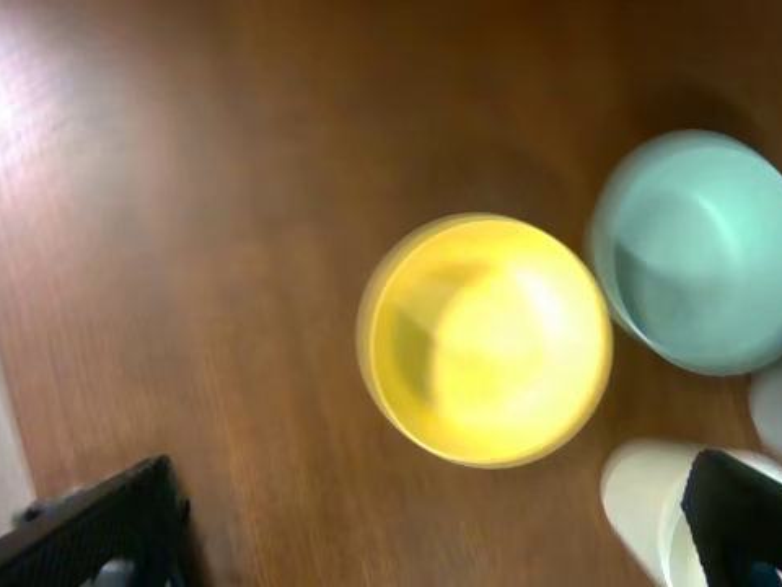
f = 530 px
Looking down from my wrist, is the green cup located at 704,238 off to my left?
No.

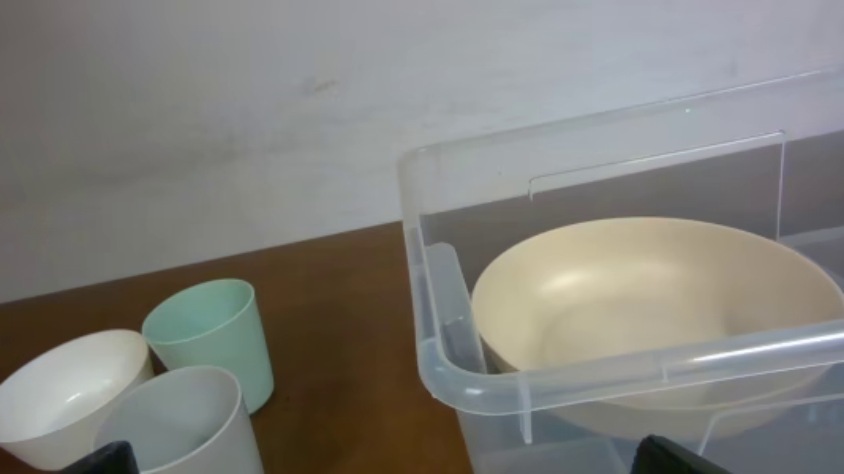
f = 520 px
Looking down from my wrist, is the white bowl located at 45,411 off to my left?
Yes.

